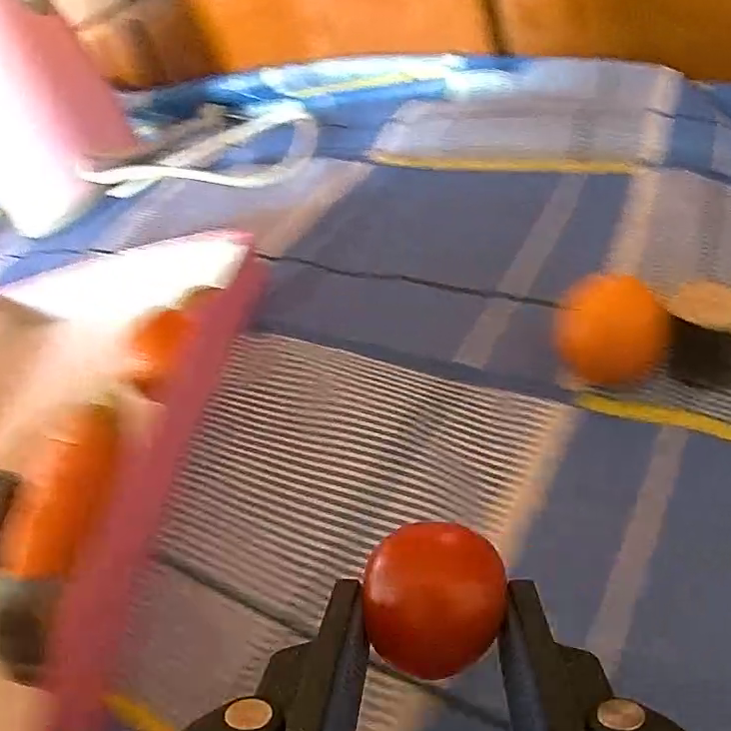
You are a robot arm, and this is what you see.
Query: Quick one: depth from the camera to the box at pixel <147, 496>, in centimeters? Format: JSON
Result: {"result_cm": 18.5}
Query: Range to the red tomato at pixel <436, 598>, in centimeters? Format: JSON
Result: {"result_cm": 10.6}
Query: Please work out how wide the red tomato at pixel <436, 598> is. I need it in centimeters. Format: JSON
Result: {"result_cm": 2.6}
